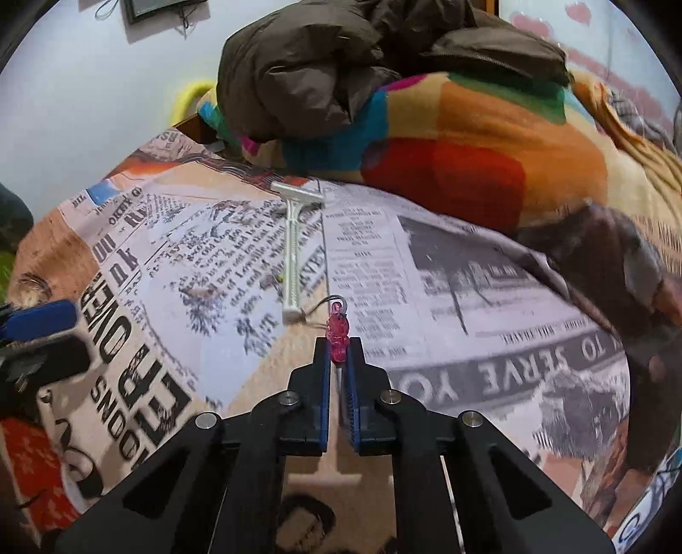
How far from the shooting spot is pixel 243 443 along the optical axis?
57 millimetres

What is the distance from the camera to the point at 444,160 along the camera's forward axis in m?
0.216

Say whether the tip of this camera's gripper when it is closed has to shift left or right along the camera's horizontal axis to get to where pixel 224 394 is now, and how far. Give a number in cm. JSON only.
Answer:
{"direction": "left", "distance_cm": 5.8}

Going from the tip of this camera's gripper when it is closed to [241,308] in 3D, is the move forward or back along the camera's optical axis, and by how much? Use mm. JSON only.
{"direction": "forward", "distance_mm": 21}

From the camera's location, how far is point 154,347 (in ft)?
0.457

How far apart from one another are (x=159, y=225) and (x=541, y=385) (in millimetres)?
337

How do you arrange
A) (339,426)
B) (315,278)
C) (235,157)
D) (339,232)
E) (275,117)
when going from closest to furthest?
1. (339,426)
2. (315,278)
3. (339,232)
4. (275,117)
5. (235,157)

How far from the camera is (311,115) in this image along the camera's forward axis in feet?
0.621

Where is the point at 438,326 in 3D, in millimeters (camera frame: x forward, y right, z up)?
(130, 56, -23)

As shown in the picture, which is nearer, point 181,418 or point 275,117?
point 181,418

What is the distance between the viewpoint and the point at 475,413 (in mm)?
67

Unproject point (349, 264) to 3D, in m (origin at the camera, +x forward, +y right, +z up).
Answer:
(0.161, 0.010, 0.011)

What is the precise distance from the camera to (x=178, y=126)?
479 mm

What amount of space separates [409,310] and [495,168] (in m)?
0.166

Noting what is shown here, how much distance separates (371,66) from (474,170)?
6.52 inches

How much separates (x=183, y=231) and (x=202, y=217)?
0.88 inches

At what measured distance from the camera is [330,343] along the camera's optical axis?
117mm

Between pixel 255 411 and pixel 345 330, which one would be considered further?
pixel 345 330

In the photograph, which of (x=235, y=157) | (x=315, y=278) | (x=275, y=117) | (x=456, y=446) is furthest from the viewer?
(x=235, y=157)

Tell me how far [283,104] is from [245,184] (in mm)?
87

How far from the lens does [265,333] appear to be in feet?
0.456

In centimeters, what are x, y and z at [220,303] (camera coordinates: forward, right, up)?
(15.4, -7.1, -1.4)

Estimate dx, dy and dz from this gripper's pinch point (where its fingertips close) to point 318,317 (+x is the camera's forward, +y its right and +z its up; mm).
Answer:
(12, -9, 18)

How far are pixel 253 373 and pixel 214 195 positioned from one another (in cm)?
19.1

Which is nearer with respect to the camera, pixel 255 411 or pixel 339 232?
pixel 255 411

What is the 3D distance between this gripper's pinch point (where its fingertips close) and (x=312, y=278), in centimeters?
4.9

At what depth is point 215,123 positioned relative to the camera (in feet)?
1.542
